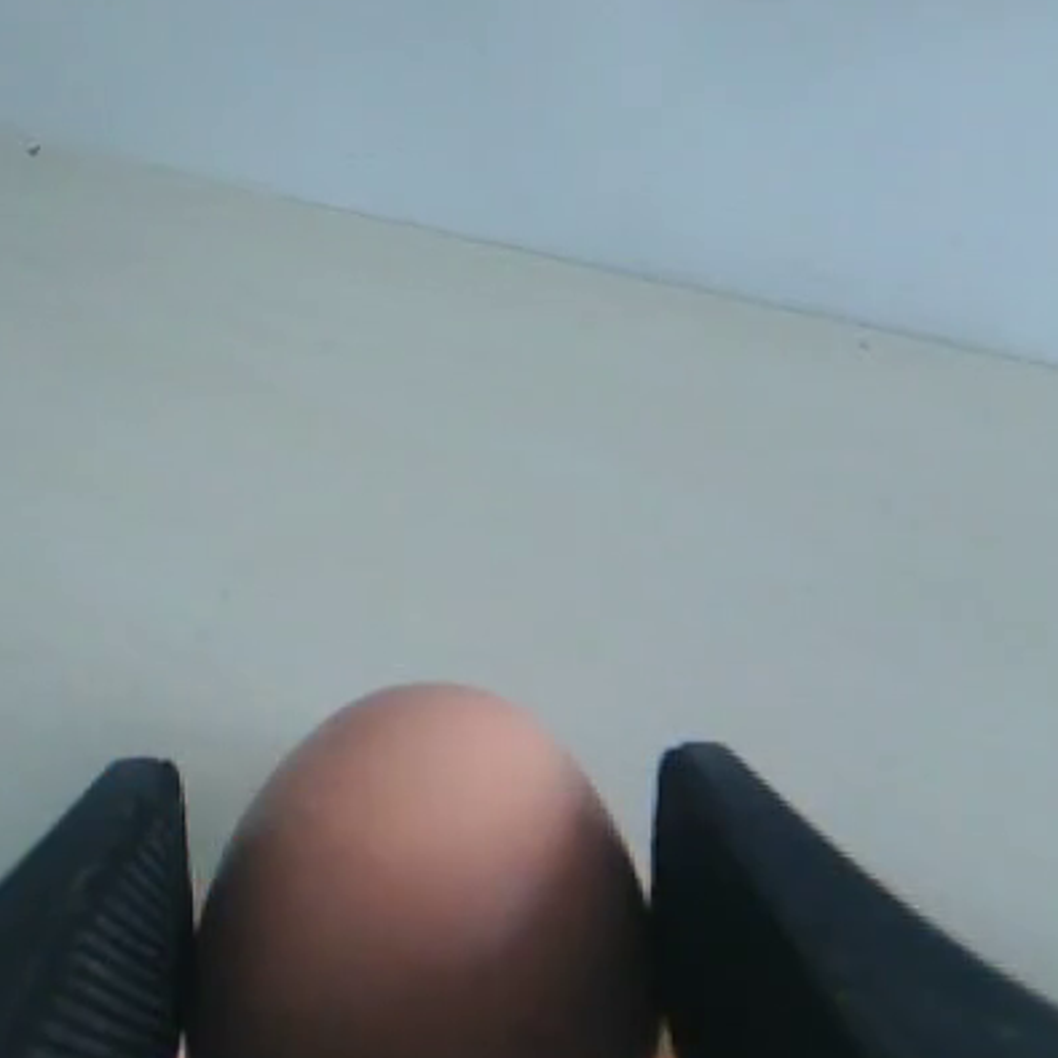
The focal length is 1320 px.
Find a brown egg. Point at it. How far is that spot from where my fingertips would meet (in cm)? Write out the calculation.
Where the fingertips would meet: at (417, 855), depth ~ 12.0 cm
Brown egg: at (424, 997), depth ~ 9.7 cm
Forward = object depth - fingertip depth = 9.7 - 12.0 = -2.3 cm
Right of the fingertips ~ 0.0 cm
Down from the fingertips ~ 0.4 cm
Straight-line distance = sqrt(forward**2 + right**2 + down**2) = sqrt((-2.3)**2 + 0.0**2 + 0.4**2) = 2.3 cm
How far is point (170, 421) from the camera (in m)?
0.517
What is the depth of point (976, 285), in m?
0.471
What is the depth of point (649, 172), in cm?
52.0
